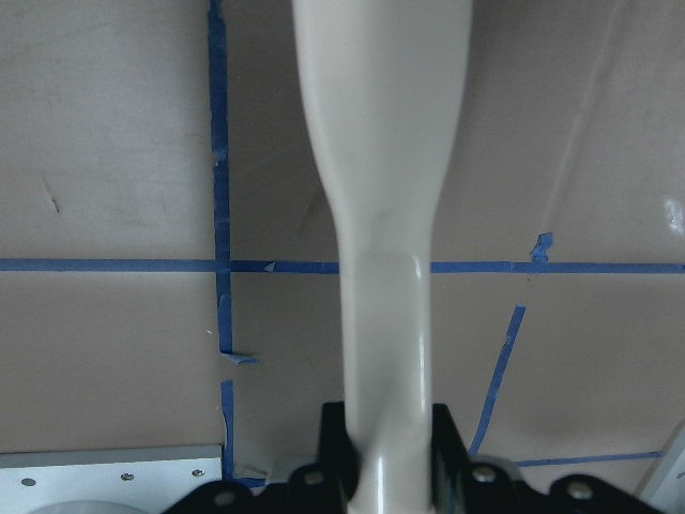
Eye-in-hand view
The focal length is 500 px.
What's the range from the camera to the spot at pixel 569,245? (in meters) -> The depth is 0.386 m.
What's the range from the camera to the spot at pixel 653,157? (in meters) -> The depth is 0.356 m.
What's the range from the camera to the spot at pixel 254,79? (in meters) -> The depth is 0.291 m.
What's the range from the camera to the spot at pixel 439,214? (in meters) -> The depth is 0.355 m.
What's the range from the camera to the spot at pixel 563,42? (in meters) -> The depth is 0.305 m.
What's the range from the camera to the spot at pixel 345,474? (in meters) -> The depth is 0.133 m.
